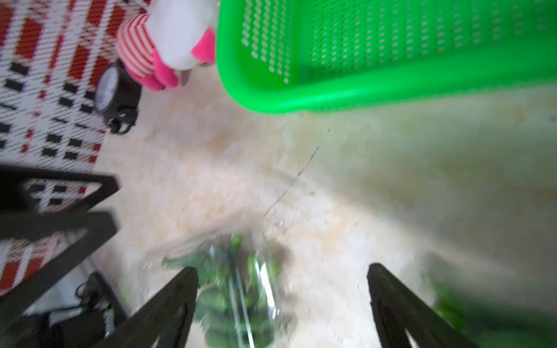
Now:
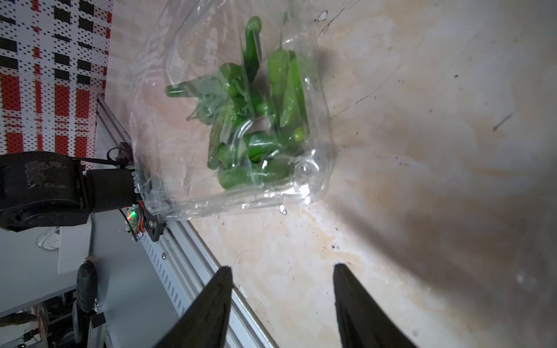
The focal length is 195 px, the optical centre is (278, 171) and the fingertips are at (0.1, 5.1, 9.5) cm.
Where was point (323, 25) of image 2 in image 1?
[281, 230]
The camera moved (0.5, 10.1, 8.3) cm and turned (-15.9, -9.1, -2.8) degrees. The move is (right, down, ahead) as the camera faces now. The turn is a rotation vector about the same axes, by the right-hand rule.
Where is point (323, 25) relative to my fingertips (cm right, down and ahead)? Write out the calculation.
In image 1: (281, 230)
Lens distortion: small, but non-square pixels can throw off triangulation
Estimated depth ≈ 14.4 cm
Right of the camera ≈ 3.3 cm
Down from the camera ≈ -10.1 cm
From the fingertips = (right, down, depth) - fingertips = (3.3, -10.1, 14.4) - (0.1, 5.1, 9.5) = (3.2, -15.2, 4.9) cm
Between the fingers? no
